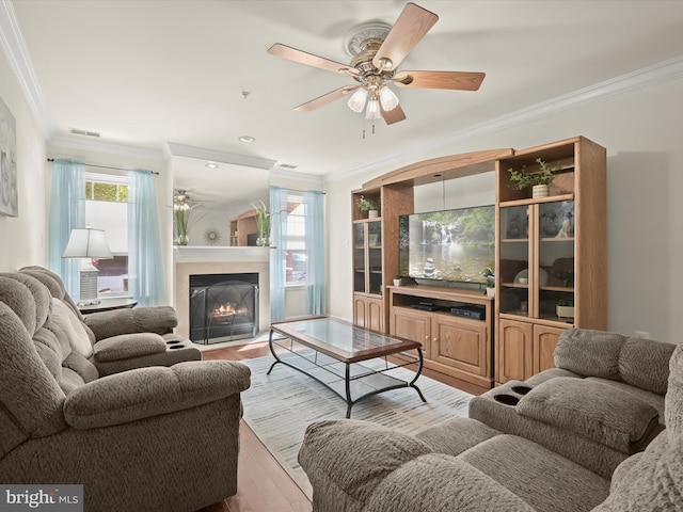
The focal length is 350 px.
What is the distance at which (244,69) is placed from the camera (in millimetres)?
2586

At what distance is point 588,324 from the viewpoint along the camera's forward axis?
2.68 m

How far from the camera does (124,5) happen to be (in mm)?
1919

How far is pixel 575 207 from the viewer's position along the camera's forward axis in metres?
2.62

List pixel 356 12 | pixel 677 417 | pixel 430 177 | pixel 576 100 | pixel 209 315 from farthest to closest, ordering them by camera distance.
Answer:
pixel 209 315 → pixel 430 177 → pixel 576 100 → pixel 356 12 → pixel 677 417

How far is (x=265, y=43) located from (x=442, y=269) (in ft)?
9.08

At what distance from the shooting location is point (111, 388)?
1.34 meters

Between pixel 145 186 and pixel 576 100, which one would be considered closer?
pixel 576 100

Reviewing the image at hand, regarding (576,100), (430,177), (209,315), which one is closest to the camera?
(576,100)

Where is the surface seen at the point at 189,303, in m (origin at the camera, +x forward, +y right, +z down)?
(4.58, -2.01, 0.63)

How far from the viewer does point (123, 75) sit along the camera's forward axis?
2639 mm

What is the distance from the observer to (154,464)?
1422 millimetres

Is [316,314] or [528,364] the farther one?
[316,314]

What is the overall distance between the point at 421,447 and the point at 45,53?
3.26 m

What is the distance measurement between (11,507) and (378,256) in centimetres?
379

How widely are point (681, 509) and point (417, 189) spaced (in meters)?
4.32

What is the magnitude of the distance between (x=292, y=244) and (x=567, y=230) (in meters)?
4.26

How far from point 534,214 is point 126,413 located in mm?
3038

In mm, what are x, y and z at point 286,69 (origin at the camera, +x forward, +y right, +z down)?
(2584, -409, -1387)

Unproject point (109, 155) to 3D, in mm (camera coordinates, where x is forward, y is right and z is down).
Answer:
(4348, -2909, -1264)

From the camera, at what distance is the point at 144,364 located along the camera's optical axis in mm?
2367

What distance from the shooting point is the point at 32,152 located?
10.2ft

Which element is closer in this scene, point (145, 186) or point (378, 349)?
point (378, 349)
